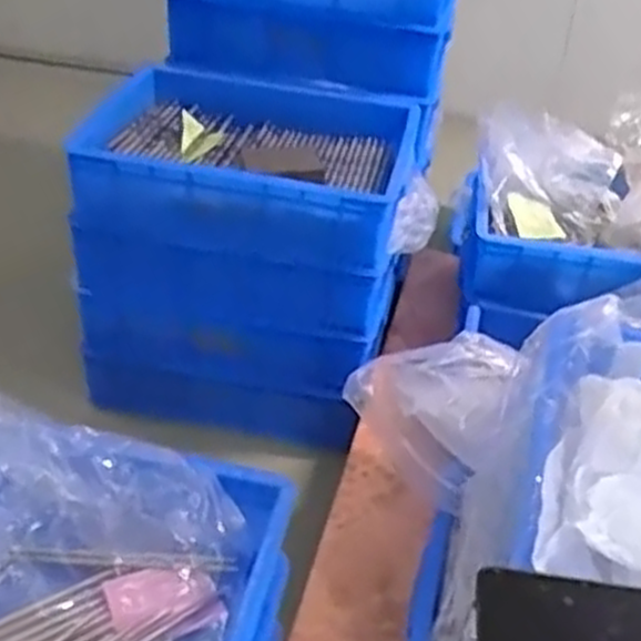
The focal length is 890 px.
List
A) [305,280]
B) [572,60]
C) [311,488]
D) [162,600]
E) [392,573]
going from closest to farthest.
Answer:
[162,600], [392,573], [305,280], [311,488], [572,60]

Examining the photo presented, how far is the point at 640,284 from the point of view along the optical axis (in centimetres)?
110.3

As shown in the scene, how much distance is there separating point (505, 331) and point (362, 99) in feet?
1.234

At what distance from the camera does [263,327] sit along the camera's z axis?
3.804 feet

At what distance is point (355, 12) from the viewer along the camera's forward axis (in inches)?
46.11

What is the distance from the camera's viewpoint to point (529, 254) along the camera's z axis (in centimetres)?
115.5

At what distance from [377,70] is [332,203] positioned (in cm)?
29.4

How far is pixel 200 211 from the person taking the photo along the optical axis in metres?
1.087

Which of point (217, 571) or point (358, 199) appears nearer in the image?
point (217, 571)

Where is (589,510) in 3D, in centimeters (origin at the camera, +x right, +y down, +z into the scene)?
(20.7, 14.7, 68.0)

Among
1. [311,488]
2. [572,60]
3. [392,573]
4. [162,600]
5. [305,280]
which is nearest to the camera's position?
[162,600]

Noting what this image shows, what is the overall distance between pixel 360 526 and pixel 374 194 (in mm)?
383

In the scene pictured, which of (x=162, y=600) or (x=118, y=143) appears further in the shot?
(x=118, y=143)

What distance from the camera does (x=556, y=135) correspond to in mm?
1203

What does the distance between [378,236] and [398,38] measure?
1.049 feet

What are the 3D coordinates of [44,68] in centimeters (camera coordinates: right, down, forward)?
(-69.6, -64.0, 227.0)

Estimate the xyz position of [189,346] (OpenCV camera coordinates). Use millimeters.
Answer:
(-174, 34, 1196)

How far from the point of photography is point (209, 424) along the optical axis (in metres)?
1.260

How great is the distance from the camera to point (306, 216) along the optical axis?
1.060 metres

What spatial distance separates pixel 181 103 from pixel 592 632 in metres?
0.892

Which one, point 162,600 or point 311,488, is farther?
point 311,488

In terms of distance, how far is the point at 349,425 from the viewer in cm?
122.7

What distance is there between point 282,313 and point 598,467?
52.6cm
